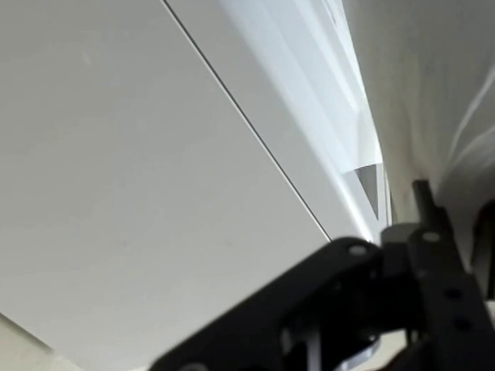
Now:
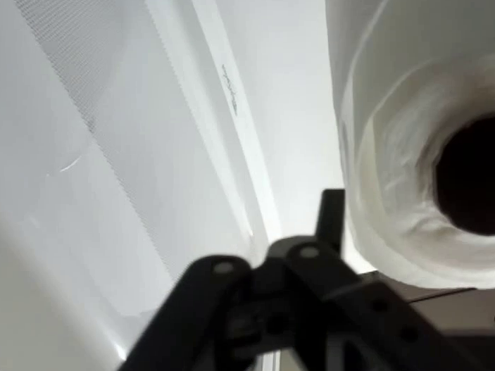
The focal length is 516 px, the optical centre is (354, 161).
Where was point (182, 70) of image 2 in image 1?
[299, 4]
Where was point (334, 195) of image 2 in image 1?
on the gripper
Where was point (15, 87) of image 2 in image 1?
[247, 2]
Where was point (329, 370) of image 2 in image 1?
on the gripper
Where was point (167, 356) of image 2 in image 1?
on the gripper
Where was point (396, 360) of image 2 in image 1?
on the gripper
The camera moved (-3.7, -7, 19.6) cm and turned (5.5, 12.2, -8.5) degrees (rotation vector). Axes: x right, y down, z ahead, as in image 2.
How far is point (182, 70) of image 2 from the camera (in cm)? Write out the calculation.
Same point in image 1: (299, 4)
Lens distortion: small
Corrected for the turn = (299, 4) rotated by (-5.5, -12.2, 8.5) degrees = (208, 37)
Disparity in y = 37 - 70 = -33 px
Pixels from centre = 37 - 161 = -124 px
Depth = (focal length × move down - pixels from centre × move ahead) / disparity = (516 × (-7) - (-124) × 19.6) / (-33) = (-3612 - (-2430.4)) / (-33) = -1181.6 / (-33) = 35.8 cm
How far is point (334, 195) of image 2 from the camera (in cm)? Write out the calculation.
Same point in image 1: it moves with the camera, so can't triangulate
Depth ≈ 15.5 cm
